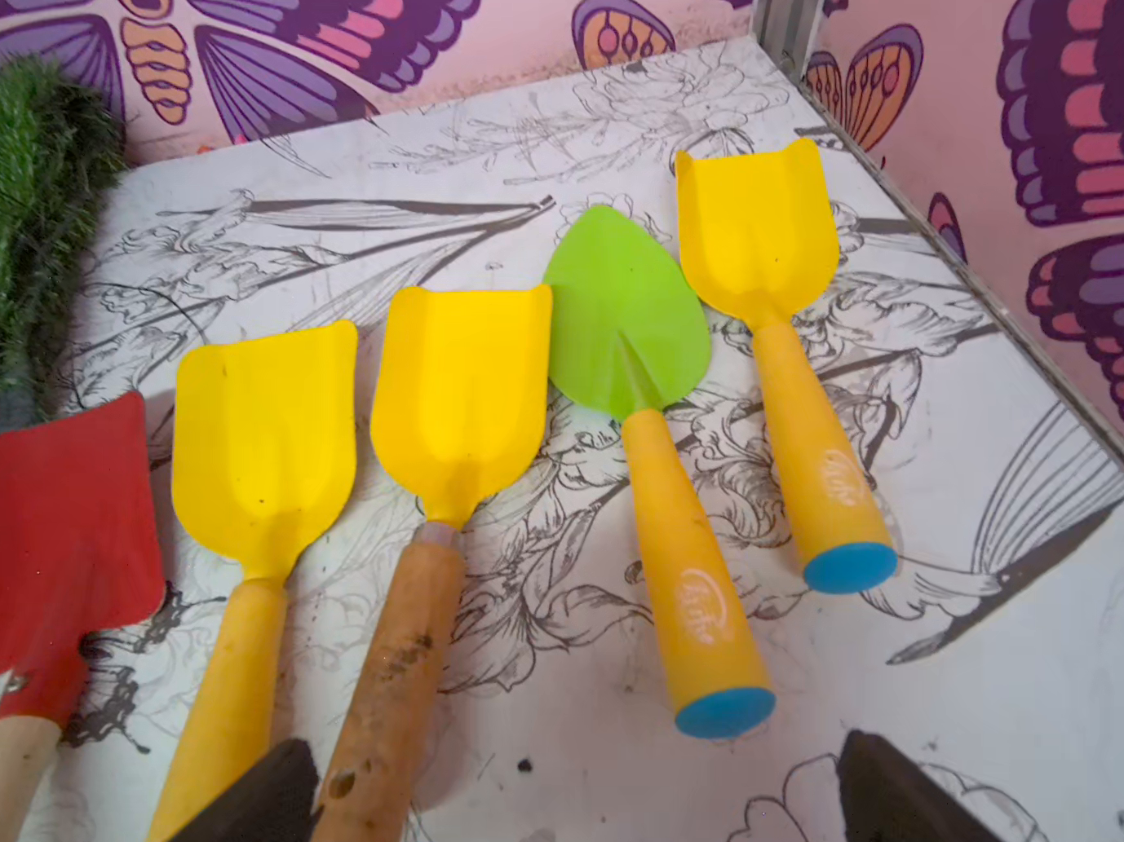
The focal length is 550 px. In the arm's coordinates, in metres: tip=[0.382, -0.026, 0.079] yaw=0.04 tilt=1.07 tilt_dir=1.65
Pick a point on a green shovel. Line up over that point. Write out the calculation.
Green shovel: at (625, 315)
Where the gripper would land: (598, 807)
Error right in the image ≈ 0.014 m
Error up in the image ≈ 0.170 m
Image right, in the arm's axes = (cos(yaw), sin(yaw)) = (cos(0.04), sin(0.04)) = (0.999, 0.040)
Image up, in the arm's axes = (-sin(yaw), cos(yaw)) = (-0.040, 0.999)
Move = error right × image right + error up × image up = 0.014 × (0.999, 0.040) + 0.170 × (-0.040, 0.999) = (0.007, 0.170) m
New position = tip + move = (0.382, -0.026) + (0.007, 0.170) = (0.389, 0.144) m
Length of the move = √(0.007² + 0.170²) = 0.170 m
Lined up before moving (within 0.02 m)? 0.170 ≥ 0.02, so no
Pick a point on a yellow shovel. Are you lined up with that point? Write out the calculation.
Yellow shovel: at (755, 223)
Where the gripper would land: (598, 807)
Error right in the image ≈ 0.076 m
Error up in the image ≈ 0.214 m
Image right, in the arm's axes = (cos(yaw), sin(yaw)) = (cos(0.04), sin(0.04)) = (0.999, 0.040)
Image up, in the arm's axes = (-sin(yaw), cos(yaw)) = (-0.040, 0.999)
Move = error right × image right + error up × image up = 0.076 × (0.999, 0.040) + 0.214 × (-0.040, 0.999) = (0.067, 0.217) m
New position = tip + move = (0.382, -0.026) + (0.067, 0.217) = (0.449, 0.191) m
Length of the move = √(0.067² + 0.217²) = 0.227 m
Lined up (within 0.02 m)? 0.227 ≥ 0.02, so no
